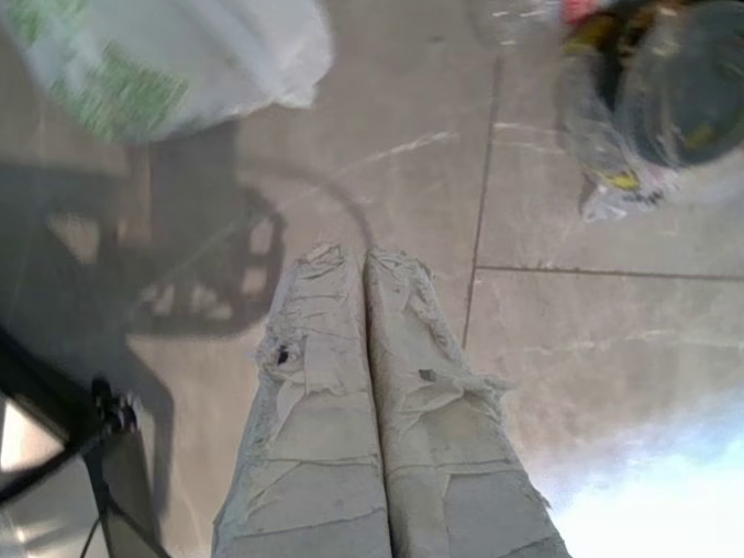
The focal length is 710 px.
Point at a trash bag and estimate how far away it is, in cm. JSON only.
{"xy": [159, 9], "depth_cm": 46.3}
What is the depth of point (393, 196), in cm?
70.0
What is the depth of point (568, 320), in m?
0.746
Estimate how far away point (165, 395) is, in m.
0.738
